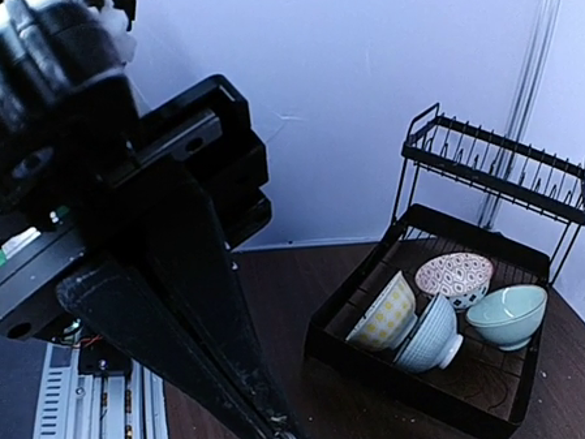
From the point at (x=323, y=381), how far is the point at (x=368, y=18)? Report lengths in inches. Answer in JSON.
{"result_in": 21.5}
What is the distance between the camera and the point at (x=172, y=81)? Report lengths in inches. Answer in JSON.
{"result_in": 25.2}
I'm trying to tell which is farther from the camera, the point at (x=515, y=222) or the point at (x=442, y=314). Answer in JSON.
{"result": "point at (x=515, y=222)"}
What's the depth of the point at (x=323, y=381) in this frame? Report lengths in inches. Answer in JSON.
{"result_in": 20.8}
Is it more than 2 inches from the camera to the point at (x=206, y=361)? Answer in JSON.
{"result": true}
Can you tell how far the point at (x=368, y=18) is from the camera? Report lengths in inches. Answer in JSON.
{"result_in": 25.9}
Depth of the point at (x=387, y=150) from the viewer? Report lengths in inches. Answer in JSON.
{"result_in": 31.0}
